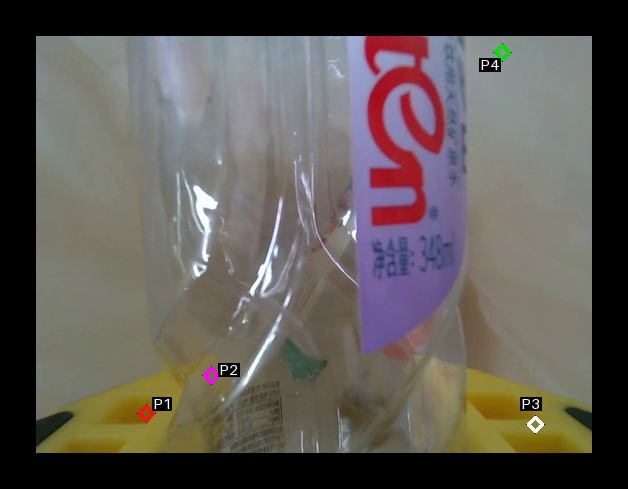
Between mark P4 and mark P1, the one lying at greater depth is mark P4.
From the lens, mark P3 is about 6 cm away.
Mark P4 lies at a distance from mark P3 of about 40 cm.
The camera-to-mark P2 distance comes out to 8 cm.
